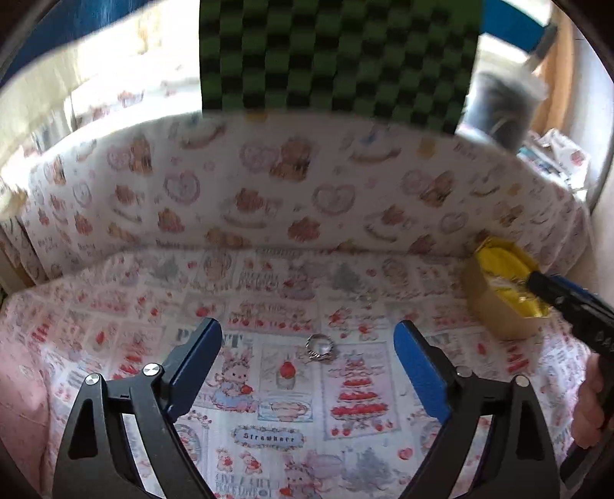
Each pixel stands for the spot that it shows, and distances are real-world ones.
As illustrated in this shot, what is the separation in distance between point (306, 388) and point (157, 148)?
0.21 m

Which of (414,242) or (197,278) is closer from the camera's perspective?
(197,278)

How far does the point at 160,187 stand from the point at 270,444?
0.22m

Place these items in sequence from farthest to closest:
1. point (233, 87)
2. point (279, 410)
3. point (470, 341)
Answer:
1. point (470, 341)
2. point (279, 410)
3. point (233, 87)

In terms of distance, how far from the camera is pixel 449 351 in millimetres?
164

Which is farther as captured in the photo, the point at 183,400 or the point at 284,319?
the point at 284,319

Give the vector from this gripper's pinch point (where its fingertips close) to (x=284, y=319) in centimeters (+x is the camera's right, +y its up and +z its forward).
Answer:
(-1.6, -1.5, 5.1)

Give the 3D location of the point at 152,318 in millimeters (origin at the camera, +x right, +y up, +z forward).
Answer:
(-130, -53, 166)

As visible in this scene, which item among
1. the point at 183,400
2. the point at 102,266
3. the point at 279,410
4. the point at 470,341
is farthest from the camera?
the point at 102,266

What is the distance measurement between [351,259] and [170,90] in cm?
28.9

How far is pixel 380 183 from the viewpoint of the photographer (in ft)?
0.61

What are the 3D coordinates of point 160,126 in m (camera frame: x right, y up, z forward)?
(-0.114, 0.101, 0.138)

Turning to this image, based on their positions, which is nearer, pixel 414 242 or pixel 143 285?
pixel 143 285

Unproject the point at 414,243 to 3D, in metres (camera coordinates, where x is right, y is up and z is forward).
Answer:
(0.119, 0.014, 0.237)

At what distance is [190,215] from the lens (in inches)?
7.85

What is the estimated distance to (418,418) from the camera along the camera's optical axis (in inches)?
5.02

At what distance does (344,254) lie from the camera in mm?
239

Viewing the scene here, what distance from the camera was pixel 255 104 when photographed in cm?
11.8

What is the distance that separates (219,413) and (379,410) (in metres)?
0.11

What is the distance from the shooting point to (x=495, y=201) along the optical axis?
0.19 m

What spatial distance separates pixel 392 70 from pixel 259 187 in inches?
5.26

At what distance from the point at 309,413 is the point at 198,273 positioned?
15.5cm

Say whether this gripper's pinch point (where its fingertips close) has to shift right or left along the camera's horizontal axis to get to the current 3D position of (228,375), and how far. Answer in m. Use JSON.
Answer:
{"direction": "left", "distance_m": 0.053}

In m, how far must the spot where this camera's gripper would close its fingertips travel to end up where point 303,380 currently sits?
0.05

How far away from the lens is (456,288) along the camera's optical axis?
21.8 cm

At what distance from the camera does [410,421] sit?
0.13 meters

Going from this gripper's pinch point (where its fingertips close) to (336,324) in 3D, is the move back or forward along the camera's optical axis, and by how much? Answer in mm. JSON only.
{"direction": "forward", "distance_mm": 53}
